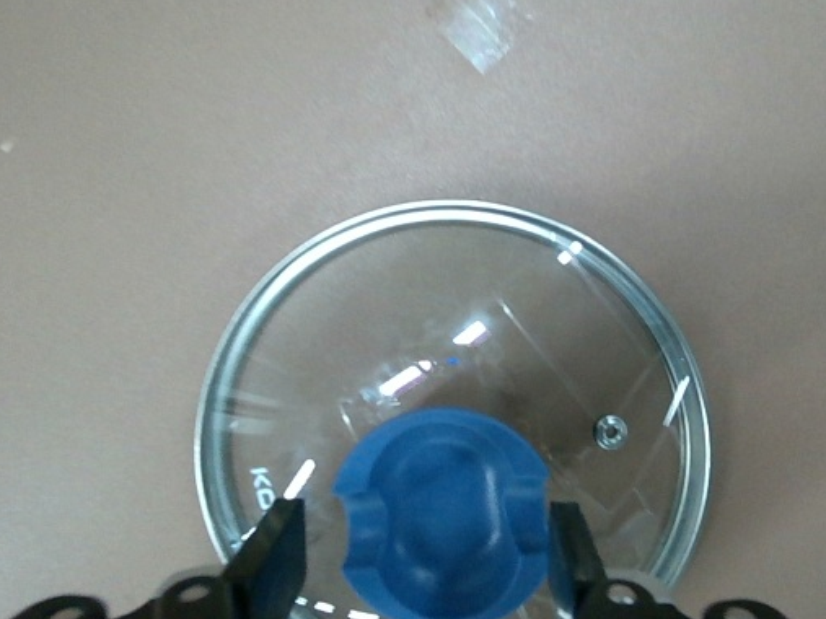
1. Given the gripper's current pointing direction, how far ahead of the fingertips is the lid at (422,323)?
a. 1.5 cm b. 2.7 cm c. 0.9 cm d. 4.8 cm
d
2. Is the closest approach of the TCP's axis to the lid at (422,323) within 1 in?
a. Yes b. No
b
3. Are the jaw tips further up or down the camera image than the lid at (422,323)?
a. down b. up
a
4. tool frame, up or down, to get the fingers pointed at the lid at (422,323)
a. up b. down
a
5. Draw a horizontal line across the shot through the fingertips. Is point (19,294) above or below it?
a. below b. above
b
